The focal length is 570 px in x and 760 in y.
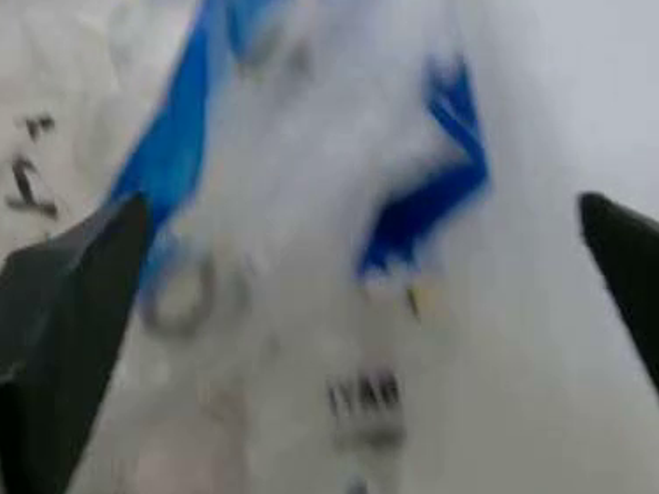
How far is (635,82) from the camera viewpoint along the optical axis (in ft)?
1.100

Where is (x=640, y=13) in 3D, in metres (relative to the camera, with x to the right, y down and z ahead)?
(0.177, -0.100, 0.329)

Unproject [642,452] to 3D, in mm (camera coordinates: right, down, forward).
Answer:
(191, 94, 363)

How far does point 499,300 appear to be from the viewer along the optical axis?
1.250 feet

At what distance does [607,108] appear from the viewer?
0.343 meters

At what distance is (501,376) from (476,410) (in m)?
0.025

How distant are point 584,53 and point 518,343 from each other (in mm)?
141

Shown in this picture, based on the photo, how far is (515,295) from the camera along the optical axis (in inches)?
14.86

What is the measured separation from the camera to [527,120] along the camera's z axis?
1.180ft

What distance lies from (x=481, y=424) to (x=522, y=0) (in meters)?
0.208

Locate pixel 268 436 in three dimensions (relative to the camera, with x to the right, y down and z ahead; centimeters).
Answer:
(-3.8, 8.7, 35.8)

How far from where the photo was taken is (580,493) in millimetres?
380

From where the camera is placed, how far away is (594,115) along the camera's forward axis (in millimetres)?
345

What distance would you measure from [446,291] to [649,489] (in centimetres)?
15.0

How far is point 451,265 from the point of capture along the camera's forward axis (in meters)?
0.389

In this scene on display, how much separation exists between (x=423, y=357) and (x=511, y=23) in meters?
0.172

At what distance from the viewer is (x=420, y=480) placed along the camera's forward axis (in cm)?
41.3
